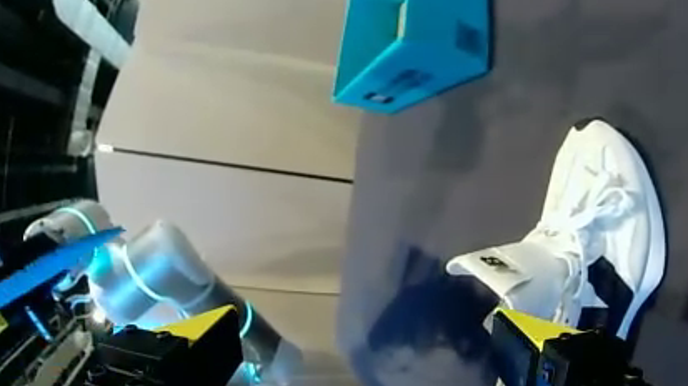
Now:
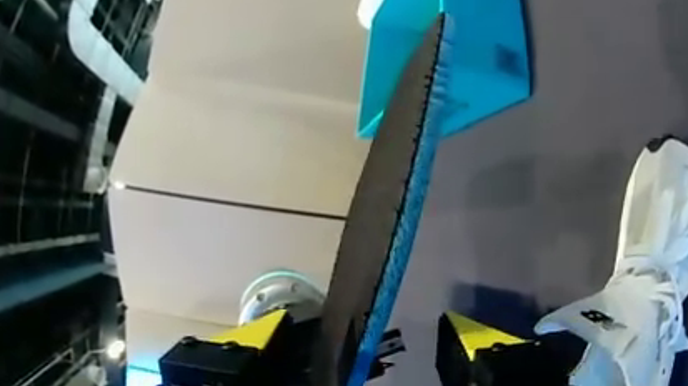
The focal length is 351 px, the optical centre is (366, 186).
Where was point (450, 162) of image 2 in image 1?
[417, 127]
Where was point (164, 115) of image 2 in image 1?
[151, 79]
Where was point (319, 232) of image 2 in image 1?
[302, 191]
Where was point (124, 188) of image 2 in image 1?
[111, 151]
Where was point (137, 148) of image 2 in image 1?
[124, 112]
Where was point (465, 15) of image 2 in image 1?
out of view
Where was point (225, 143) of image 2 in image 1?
[210, 105]
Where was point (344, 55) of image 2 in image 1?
[328, 19]
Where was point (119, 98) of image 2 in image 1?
[103, 61]
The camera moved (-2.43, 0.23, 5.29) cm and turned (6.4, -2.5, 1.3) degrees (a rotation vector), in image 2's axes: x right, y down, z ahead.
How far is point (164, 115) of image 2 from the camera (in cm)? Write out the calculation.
Same point in image 1: (151, 79)
Lens distortion: too large to triangulate
Depth by eye ~ 156.0 cm
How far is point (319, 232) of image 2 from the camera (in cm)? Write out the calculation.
Same point in image 1: (302, 191)
Lens distortion: small
With the camera's turn undone = (302, 191) rotated by (-6.4, 2.5, -1.3) degrees = (318, 232)
Shift in x = 318 - 319 = -1 px, too small to triangulate
Depth by eye ~ 168.7 cm
